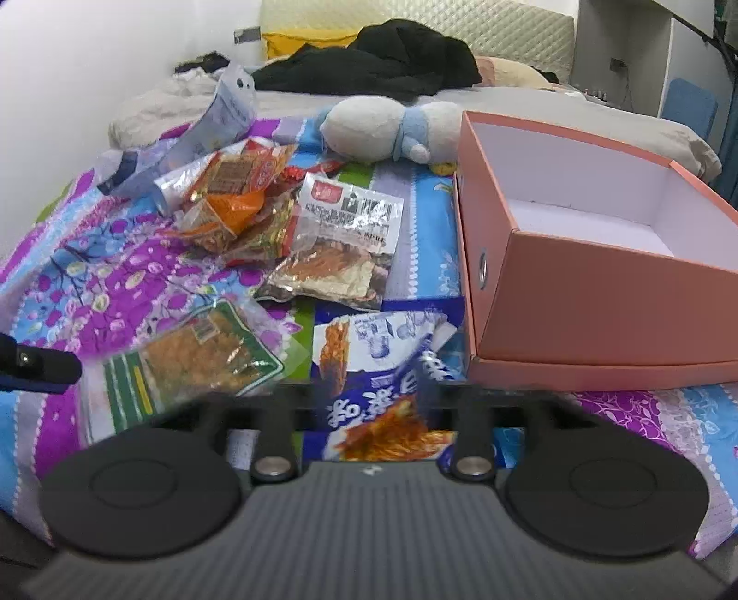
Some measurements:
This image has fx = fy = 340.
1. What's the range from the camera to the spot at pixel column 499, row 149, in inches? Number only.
15.3
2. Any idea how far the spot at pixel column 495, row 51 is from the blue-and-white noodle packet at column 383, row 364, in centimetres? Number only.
194.4
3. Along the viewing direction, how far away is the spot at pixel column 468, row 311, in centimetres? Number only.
23.3
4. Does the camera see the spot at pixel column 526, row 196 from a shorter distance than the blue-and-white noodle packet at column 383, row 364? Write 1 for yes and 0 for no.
0
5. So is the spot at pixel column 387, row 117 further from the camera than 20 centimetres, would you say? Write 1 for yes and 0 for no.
1
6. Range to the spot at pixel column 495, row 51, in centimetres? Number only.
147.1
